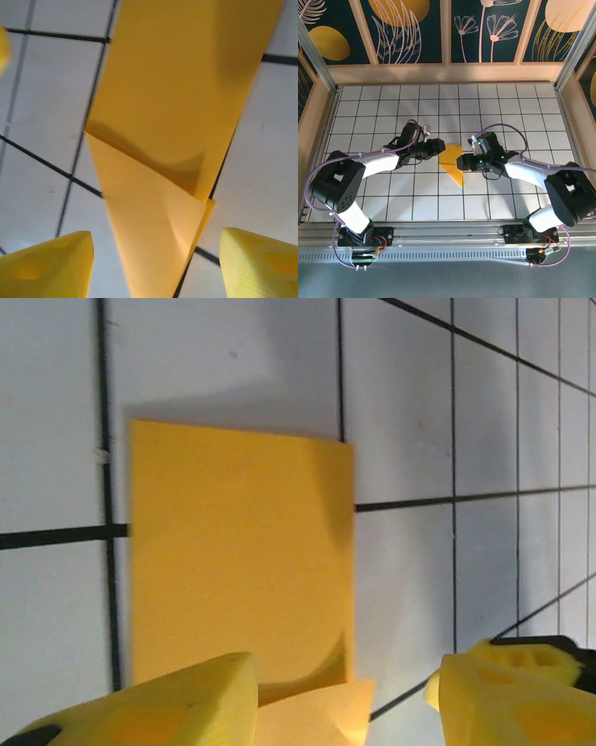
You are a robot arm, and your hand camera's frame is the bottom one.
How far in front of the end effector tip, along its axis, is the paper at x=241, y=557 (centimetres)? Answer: 7.1
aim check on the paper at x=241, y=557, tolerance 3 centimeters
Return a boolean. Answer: False
